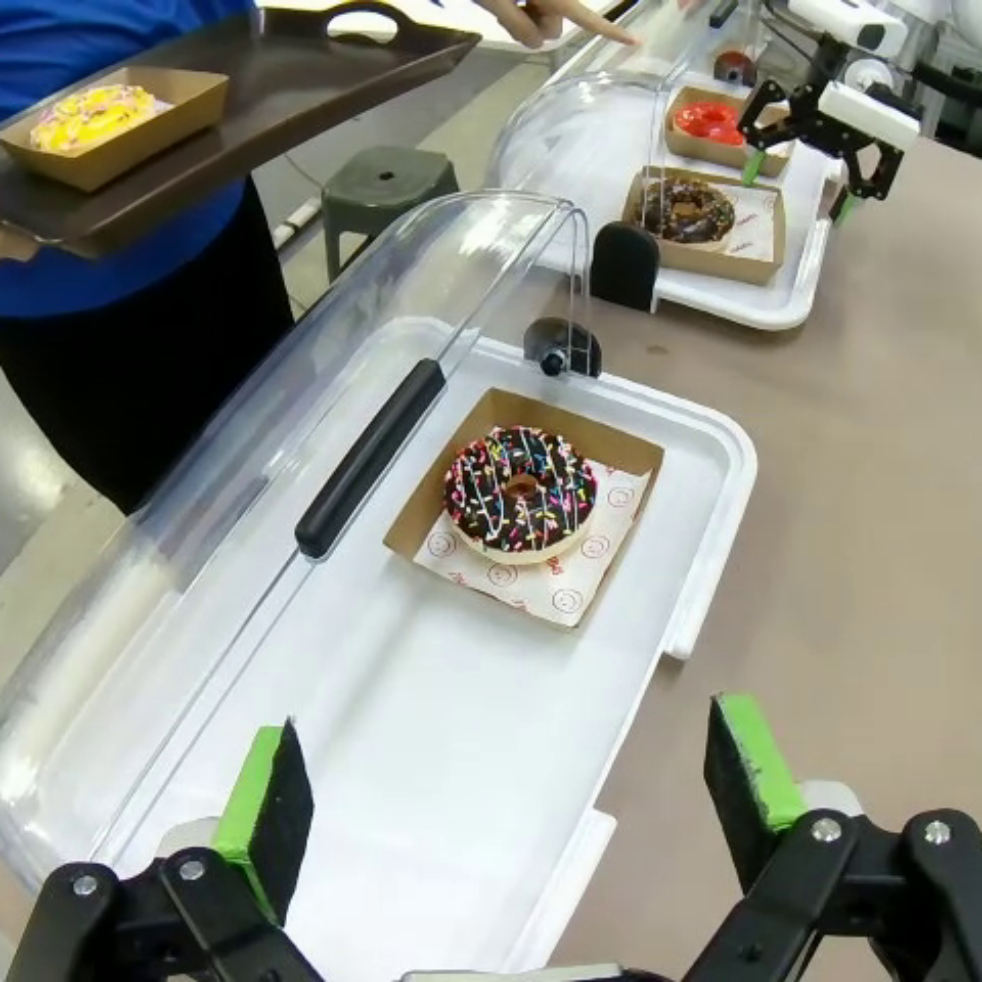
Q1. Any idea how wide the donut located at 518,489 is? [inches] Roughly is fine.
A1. 4

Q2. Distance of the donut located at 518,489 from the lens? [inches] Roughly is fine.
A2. 18

